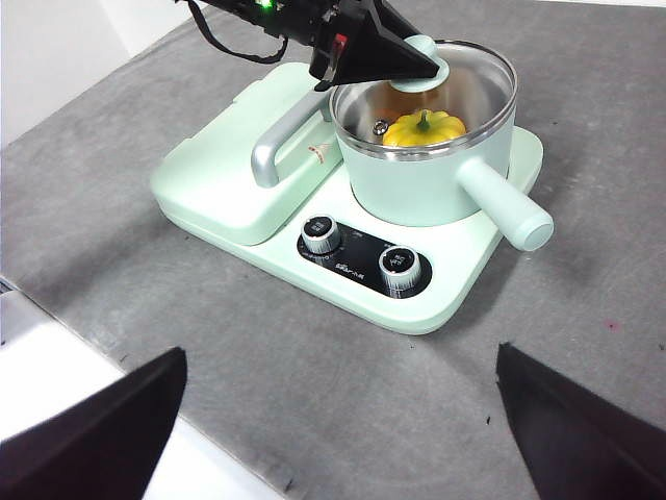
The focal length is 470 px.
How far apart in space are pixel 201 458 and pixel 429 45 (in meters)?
0.38

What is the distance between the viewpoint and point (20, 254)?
0.61 m

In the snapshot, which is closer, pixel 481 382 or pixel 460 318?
pixel 481 382

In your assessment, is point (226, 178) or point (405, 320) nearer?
point (405, 320)

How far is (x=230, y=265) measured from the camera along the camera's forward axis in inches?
20.62

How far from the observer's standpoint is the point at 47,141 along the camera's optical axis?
2.592 ft

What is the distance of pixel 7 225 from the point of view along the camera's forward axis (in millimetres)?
659

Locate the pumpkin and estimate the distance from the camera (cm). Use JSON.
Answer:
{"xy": [424, 128], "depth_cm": 42.3}

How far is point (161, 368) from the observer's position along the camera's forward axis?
0.11 meters

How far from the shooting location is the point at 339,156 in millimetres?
500

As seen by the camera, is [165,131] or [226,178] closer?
[226,178]

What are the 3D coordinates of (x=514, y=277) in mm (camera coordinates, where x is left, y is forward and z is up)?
(-161, 438, -27)

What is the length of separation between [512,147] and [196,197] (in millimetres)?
318

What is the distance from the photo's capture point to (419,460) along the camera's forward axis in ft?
1.16

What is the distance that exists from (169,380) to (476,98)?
382mm

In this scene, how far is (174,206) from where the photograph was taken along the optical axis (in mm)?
492

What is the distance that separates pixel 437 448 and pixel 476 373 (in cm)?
6.9

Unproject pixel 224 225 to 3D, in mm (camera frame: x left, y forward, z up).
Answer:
(112, 449, 22)
